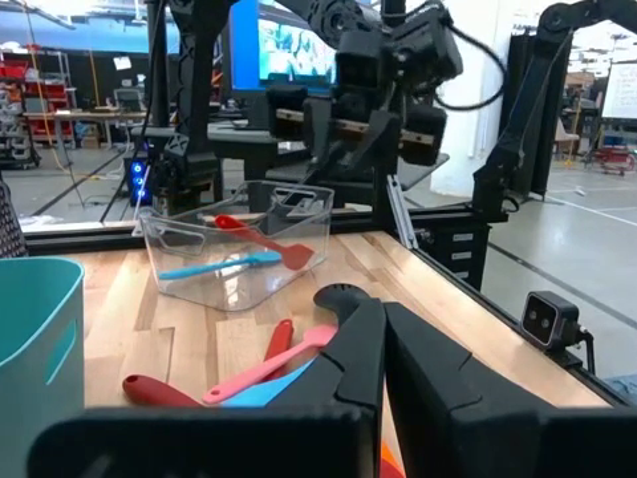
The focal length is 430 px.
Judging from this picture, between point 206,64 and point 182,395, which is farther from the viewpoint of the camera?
point 206,64

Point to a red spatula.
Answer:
(267, 237)

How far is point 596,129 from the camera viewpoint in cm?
423.4

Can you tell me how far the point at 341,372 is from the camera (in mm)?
68

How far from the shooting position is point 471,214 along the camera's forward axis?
2.798 feet

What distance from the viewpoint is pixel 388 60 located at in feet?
1.370

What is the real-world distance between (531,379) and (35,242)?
2.352 feet

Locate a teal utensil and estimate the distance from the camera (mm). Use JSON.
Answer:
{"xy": [220, 266], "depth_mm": 496}

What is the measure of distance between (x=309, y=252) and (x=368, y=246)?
148 millimetres

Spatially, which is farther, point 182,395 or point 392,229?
point 392,229

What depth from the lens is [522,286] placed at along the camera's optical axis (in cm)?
241.1

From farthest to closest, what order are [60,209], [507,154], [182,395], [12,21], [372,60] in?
1. [12,21]
2. [60,209]
3. [507,154]
4. [372,60]
5. [182,395]

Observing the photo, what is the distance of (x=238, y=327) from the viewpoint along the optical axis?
0.472m

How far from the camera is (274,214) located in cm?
66.4

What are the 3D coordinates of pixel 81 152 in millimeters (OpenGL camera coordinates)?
(-2350, 864, -4405)

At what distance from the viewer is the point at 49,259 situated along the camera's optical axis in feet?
1.089

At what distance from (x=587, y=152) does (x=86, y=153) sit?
5131 mm

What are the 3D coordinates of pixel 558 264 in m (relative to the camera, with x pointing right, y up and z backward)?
(1.542, -0.167, -2.663)

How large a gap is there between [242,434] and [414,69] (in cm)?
43.5
